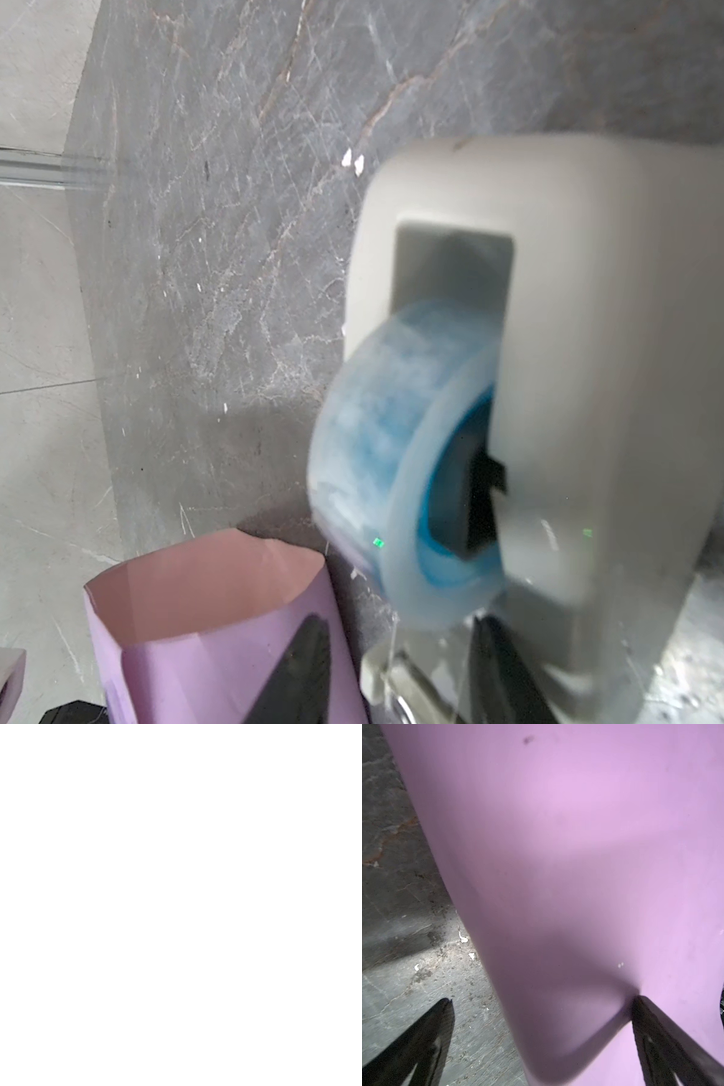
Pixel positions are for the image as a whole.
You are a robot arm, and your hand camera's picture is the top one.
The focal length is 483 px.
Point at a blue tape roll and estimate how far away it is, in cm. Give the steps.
Location: (391, 416)
Edges: (307, 465), (475, 464)
Size in pixels = √((475 − 307)² + (465 − 464)²) = 168 px
Actual size ≈ 2.4 cm
Distance from the camera = focal length × actual size ÷ size in pixels = 483 × 2.4 ÷ 168 = 6.9 cm
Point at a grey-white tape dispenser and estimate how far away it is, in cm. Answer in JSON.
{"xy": [637, 306], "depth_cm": 5.4}
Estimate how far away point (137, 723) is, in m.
0.150
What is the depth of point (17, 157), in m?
0.653
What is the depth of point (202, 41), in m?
0.238
